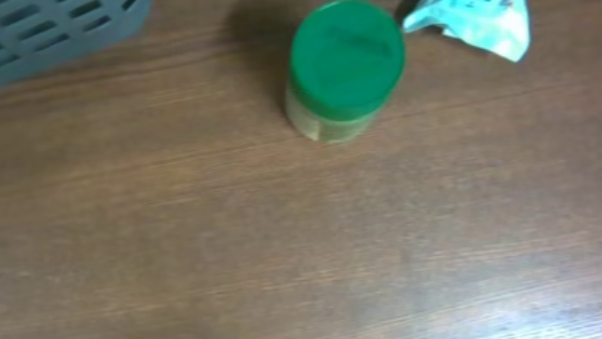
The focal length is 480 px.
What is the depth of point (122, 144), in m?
0.37
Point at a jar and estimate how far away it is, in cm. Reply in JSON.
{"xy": [345, 65], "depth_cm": 27.7}
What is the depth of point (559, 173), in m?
0.35
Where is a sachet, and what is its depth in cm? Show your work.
Position in the image: (475, 8)
Edge pixels: (416, 7), (528, 16)
Size in pixels = sqrt((528 - 416)^2 + (16 - 7)^2) = 112 px
Real size: about 7.3 cm
Distance = focal length * real size / size in pixels = 480 * 7.3 / 112 = 31.3 cm
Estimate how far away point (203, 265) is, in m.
0.36
